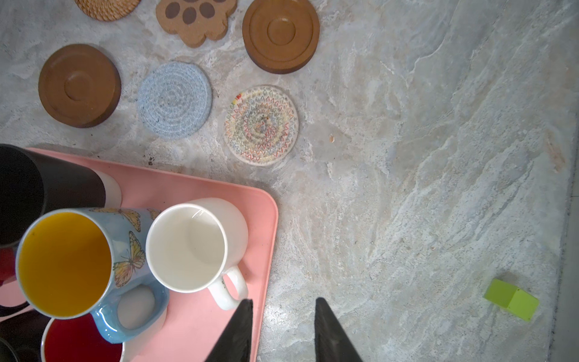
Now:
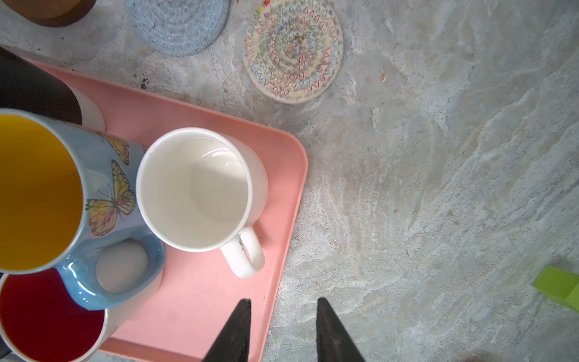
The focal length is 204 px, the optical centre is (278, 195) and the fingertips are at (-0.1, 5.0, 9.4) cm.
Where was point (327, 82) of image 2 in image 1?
[288, 147]
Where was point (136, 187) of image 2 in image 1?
[145, 248]
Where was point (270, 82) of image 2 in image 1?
[245, 152]
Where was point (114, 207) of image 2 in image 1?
[131, 265]
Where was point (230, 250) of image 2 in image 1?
[215, 288]
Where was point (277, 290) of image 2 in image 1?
[262, 318]
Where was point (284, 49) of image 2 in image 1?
[254, 127]
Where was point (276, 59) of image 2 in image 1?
[248, 135]
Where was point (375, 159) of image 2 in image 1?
[334, 201]
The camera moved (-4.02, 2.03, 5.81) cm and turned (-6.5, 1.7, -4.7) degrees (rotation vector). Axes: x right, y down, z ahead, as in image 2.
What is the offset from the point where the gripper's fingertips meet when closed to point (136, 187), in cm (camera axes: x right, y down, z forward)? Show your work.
Same point in image 1: (145, 248)
Lens distortion: small, but non-square pixels can throw off triangulation
Depth ≈ 14.0 cm
Right of the camera = (x - centre x) × depth / focal length = (136 - 278) × 14.0 / 204 = -9.7 cm
Down from the camera = (y - centre y) × depth / focal length = (187 - 195) × 14.0 / 204 = -0.5 cm
From the fingertips = (right, down, depth) - fingertips = (-9.7, -0.5, 14.0) - (-0.1, 5.0, 9.4) = (-9.6, -5.5, 4.6) cm
If I closed now, would that point be between the fingertips? no
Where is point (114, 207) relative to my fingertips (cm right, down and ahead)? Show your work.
Same point in image 1: (131, 265)
Lens distortion: small, but non-square pixels can throw off triangulation
Depth ≈ 13.3 cm
Right of the camera = (x - centre x) × depth / focal length = (114 - 278) × 13.3 / 204 = -10.7 cm
Down from the camera = (y - centre y) × depth / focal length = (207 - 195) × 13.3 / 204 = 0.8 cm
From the fingertips = (right, down, depth) - fingertips = (-10.7, 0.8, 13.3) - (-0.1, 5.0, 9.4) = (-10.6, -4.2, 3.9) cm
If I closed now, would that point be between the fingertips? no
